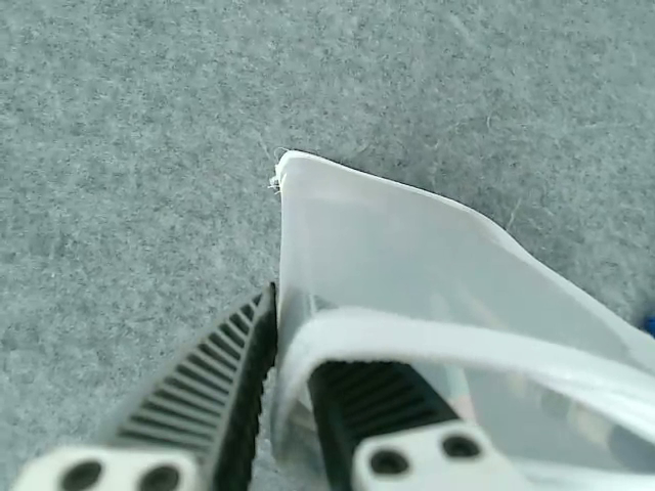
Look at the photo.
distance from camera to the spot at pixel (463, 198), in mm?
Somewhere near 322 mm.
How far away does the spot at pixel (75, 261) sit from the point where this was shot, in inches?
Roughly 10.9 in from the viewpoint.
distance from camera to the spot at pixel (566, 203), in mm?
About 333 mm from the camera.
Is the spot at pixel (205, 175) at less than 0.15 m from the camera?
no
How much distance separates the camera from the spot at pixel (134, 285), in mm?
Estimated at 279 mm.
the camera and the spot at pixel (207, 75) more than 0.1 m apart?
yes
